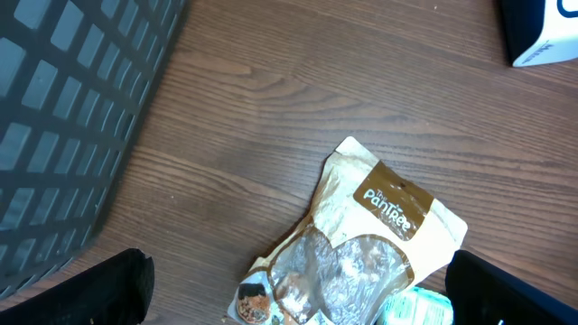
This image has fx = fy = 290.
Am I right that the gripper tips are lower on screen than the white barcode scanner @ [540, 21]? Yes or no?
Yes

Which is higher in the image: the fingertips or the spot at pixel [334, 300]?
The fingertips

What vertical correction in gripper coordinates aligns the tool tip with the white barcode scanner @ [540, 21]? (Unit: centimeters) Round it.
7 cm up

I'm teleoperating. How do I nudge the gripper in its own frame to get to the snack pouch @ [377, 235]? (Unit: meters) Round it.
0.09 m right, 0.12 m down and 0.16 m forward

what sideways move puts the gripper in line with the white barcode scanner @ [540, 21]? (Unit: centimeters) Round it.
25 cm right

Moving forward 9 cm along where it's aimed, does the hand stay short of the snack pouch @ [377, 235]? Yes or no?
Yes

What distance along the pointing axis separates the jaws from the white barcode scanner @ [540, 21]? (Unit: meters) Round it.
0.26 m

